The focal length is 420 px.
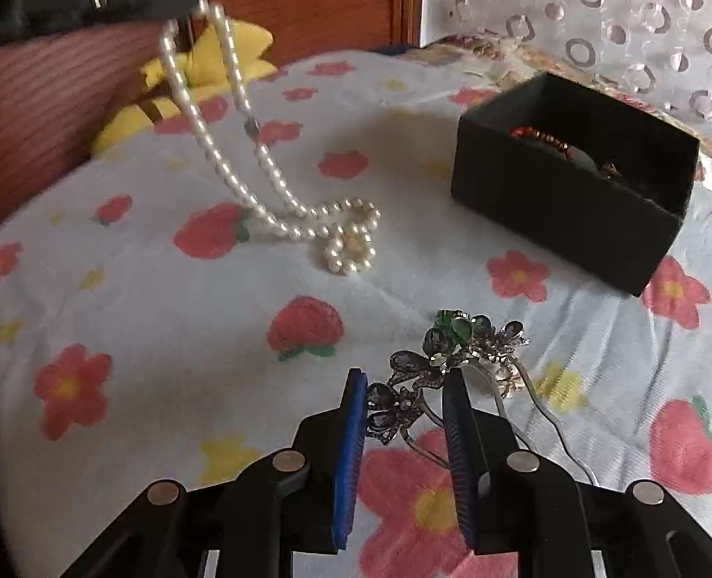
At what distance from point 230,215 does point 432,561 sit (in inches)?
8.52

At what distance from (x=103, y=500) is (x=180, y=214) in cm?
18.1

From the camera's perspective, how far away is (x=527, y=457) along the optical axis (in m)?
0.074

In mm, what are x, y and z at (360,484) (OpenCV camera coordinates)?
(0, 72, 142)

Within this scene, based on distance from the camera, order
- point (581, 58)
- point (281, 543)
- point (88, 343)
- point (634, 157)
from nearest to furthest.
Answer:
point (281, 543) < point (88, 343) < point (634, 157) < point (581, 58)

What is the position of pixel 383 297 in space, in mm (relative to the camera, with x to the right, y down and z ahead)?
(13, 4, 200)

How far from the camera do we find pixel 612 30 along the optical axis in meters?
1.348

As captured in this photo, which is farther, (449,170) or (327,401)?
(449,170)

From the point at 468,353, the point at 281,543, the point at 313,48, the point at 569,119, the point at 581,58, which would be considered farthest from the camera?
the point at 581,58

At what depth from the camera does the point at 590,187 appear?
0.557 ft

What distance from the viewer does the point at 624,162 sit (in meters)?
0.242

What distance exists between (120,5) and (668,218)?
23.8 centimetres

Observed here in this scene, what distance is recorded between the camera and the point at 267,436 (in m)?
0.157

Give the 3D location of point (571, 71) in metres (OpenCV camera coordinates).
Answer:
(0.679, -0.711, 1.077)

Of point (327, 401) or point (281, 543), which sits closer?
point (281, 543)

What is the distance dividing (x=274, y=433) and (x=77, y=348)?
12.7 cm

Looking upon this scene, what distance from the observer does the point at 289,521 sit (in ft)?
0.231

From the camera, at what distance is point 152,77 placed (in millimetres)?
550

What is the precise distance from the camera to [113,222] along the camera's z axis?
0.839ft

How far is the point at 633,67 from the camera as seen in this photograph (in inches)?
54.84

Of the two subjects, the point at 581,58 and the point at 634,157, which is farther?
the point at 581,58

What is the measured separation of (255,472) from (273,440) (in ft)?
0.277

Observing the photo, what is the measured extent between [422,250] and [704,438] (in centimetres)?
17.6
